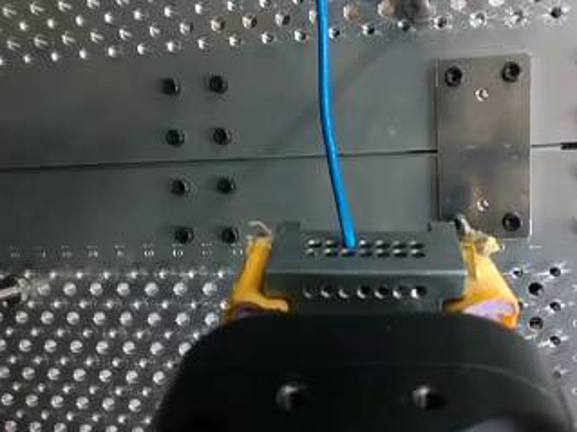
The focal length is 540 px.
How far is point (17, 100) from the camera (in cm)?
35.8
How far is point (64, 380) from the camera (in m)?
0.38
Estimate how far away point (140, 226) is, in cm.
35.2
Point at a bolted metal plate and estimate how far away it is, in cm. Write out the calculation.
Location: (483, 143)
Opposite edges: (438, 146), (529, 146)
Size in the image = 529 − 438 = 91 px
Actual size ≈ 5.0 cm
Distance = focal length × actual size / size in the image = 540 × 5.0 / 91 = 29.7 cm
